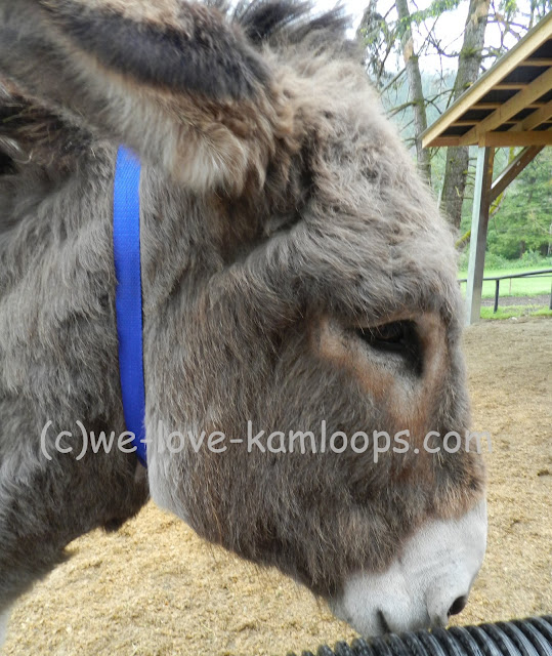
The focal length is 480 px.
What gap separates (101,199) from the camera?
43.2 inches

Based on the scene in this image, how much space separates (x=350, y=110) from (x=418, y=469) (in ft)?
2.91

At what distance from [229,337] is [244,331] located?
35 mm

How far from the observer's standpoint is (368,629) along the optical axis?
3.92 feet

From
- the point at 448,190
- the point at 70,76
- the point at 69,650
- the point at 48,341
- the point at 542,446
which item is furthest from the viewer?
the point at 448,190

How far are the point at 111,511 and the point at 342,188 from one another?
1.00m

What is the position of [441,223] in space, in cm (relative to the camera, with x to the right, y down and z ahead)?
(42, -26, 121)

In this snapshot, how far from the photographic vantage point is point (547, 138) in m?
7.19

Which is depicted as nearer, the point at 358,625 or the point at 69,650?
the point at 358,625

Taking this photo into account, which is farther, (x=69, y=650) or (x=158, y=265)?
(x=69, y=650)

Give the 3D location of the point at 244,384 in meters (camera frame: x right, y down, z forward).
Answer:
(-0.07, 0.13, 1.08)

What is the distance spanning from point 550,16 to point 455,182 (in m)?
3.76

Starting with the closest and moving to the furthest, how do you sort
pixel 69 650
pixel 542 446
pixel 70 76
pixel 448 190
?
pixel 70 76 → pixel 69 650 → pixel 542 446 → pixel 448 190

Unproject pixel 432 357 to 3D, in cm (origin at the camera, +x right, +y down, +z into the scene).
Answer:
(37, 7, 112)

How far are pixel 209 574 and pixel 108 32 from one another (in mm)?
2773

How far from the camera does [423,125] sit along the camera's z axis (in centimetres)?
843

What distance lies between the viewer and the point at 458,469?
1.21m

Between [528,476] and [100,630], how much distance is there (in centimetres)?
306

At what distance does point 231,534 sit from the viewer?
3.78 ft

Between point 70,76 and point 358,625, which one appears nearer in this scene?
point 70,76

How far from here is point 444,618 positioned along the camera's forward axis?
1.15 meters

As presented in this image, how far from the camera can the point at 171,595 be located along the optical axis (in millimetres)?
2596

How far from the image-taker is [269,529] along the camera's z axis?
45.5 inches
